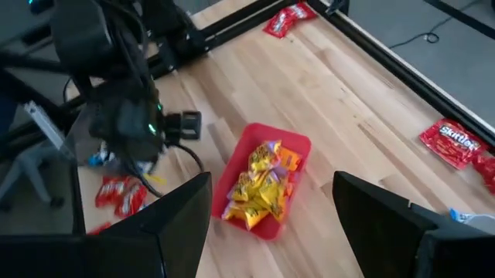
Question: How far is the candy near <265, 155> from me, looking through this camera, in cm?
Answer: 46 cm

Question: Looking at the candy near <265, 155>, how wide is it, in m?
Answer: 0.06 m

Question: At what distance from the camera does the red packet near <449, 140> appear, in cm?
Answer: 44 cm

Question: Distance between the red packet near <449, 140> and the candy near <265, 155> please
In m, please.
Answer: 0.33 m

